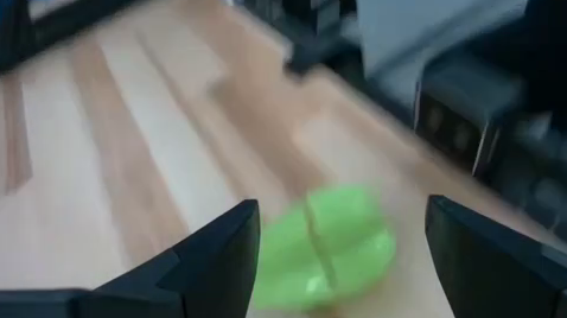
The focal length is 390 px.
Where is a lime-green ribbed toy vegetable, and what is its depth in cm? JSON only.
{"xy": [329, 243], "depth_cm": 16.9}
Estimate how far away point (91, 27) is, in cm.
46.9
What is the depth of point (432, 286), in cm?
18.5
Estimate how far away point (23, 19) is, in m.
0.425
